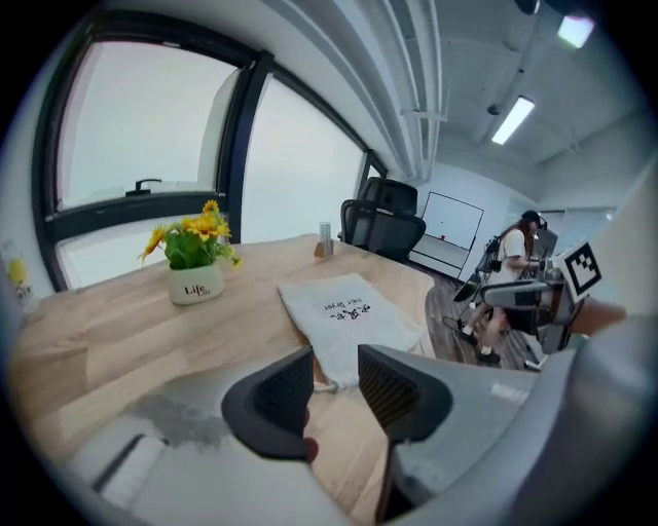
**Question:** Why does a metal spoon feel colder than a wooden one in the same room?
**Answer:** Metal conducts heat away from your hand faster than wood does.

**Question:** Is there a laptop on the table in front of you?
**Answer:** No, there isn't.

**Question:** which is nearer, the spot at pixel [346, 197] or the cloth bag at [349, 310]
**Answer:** Looking at the spot at pixel [346, 197] and the cloth bag at [349, 310], the camera sits closer to the cloth bag at [349, 310].

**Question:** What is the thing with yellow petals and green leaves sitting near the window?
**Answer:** It is a small potted plant with yellow flowers.

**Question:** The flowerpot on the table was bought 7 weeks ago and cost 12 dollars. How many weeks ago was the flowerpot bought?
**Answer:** The flowerpot was bought 7 weeks ago.

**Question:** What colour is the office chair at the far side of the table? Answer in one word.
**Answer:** Black

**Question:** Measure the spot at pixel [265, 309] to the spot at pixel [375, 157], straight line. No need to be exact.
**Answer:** The actual distance between the spot at pixel [265, 309] and the spot at pixel [375, 157] is close to 241 cm.

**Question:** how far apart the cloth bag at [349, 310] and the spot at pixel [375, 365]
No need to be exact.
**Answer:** From the cloth bag at [349, 310] to the spot at pixel [375, 365] it is 26 cm.

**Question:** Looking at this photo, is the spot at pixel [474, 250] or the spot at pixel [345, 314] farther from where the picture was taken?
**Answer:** Between the spot at pixel [345, 314] and the spot at pixel [474, 250], the one that lies farther from the camera is the spot at pixel [474, 250].

